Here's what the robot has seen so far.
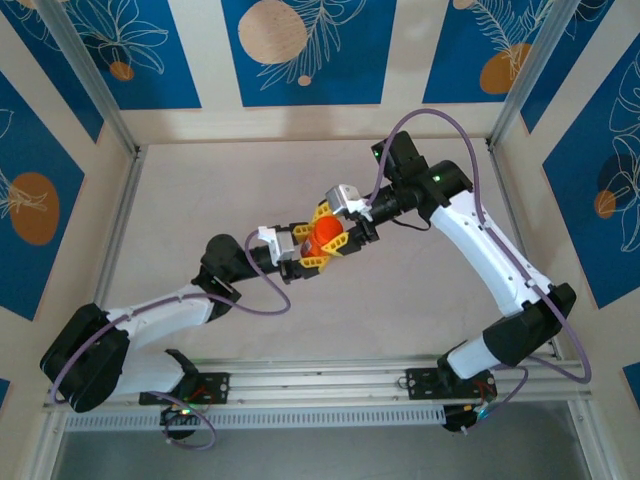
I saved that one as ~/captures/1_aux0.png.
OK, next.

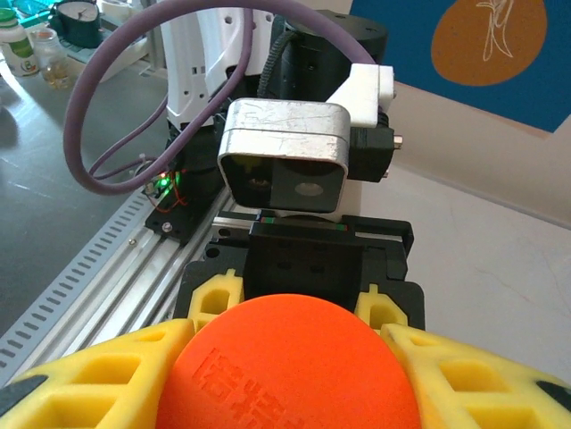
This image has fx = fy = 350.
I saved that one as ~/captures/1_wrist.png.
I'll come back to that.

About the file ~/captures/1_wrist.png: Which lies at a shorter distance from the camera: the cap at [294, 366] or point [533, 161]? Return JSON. {"result": "cap at [294, 366]"}
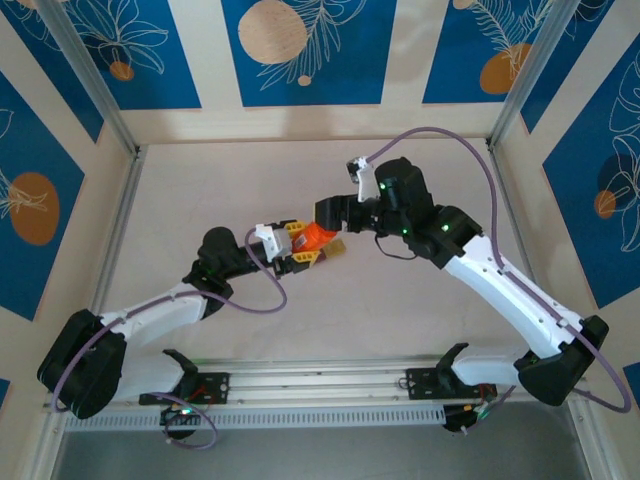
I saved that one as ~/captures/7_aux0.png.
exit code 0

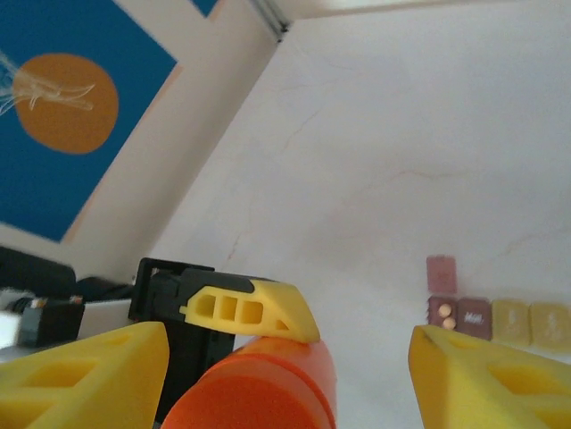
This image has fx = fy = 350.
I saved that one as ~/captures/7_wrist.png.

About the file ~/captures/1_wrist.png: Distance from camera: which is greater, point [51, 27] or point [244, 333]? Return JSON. {"result": "point [51, 27]"}
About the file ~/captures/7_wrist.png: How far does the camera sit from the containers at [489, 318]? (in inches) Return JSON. {"result_in": 12.6}
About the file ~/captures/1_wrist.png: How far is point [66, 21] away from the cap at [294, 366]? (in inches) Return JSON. {"result_in": 32.4}
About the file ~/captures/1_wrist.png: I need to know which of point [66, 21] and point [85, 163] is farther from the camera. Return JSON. {"result": "point [66, 21]"}
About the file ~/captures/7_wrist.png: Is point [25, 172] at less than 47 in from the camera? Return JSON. {"result": true}
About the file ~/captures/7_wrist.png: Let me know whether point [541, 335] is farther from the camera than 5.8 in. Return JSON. {"result": true}
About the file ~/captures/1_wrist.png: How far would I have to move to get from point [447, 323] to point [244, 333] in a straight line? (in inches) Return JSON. {"result_in": 19.5}
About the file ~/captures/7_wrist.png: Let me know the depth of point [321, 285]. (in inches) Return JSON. {"result_in": 18.0}
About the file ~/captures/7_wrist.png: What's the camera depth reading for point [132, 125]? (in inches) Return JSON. {"result_in": 26.3}
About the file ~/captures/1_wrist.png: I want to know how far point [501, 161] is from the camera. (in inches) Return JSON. {"result_in": 27.3}
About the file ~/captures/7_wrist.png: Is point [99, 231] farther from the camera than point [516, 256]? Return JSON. {"result": true}
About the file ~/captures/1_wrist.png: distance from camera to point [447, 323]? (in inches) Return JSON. {"result_in": 19.2}
